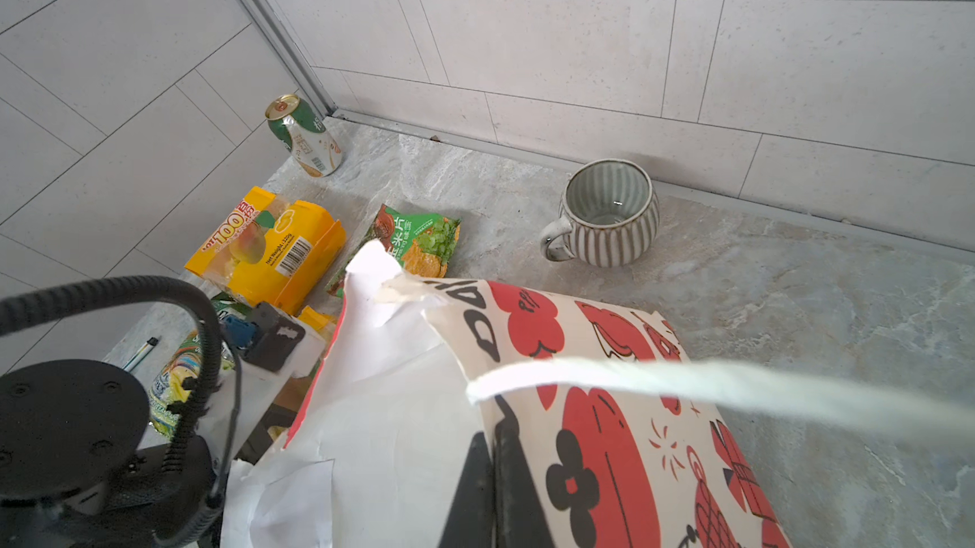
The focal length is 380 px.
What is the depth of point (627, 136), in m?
0.466
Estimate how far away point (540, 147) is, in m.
0.563
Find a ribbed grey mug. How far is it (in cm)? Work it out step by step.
Position in the image: (602, 231)
Endpoints: (595, 265), (607, 159)
Size in the image = √((607 - 595)² + (265 - 159)²) = 107 px
True size ≈ 10.9 cm
Depth = focal length × true size / size in the image = 380 × 10.9 / 107 = 38.7 cm
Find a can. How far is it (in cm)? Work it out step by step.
Position in the image: (296, 125)
Endpoints: (288, 149), (321, 121)
Size in the image = √((321 - 288)² + (149 - 121)²) = 43 px
True size ≈ 6.2 cm
Depth = focal length × true size / size in the image = 380 × 6.2 / 43 = 54.8 cm
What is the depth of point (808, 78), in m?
0.325
